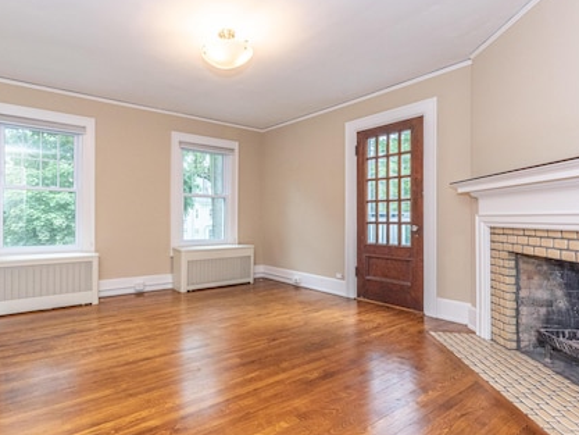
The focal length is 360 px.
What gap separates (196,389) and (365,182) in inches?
132

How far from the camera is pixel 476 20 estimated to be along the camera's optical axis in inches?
122

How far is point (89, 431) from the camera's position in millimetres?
1572

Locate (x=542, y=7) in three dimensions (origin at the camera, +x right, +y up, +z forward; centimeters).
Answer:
(169, 143, 288)

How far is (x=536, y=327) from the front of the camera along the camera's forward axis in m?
3.09

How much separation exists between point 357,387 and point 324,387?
0.21 meters

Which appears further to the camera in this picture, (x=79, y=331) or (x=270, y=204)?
(x=270, y=204)

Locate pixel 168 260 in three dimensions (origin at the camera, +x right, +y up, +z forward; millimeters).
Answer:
(-1741, -613, 4926)

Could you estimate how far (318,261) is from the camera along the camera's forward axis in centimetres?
523

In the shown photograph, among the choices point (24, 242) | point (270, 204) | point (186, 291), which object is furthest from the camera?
point (270, 204)

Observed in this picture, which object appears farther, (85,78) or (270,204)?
(270,204)

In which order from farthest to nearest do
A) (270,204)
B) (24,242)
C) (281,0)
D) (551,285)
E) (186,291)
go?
(270,204), (186,291), (24,242), (551,285), (281,0)

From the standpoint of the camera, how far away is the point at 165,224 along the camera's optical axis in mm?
4904

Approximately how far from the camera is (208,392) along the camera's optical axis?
206cm

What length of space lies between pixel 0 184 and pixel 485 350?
4904mm

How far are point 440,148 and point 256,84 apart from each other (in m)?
2.04

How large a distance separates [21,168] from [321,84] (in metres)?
3.54

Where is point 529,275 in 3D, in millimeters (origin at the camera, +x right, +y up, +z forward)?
(1785, -454, 3084)

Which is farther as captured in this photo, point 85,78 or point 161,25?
point 85,78

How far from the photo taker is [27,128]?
3779 mm

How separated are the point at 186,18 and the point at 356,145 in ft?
8.82

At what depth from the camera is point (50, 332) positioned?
2885 mm

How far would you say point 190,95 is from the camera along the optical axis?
435 centimetres
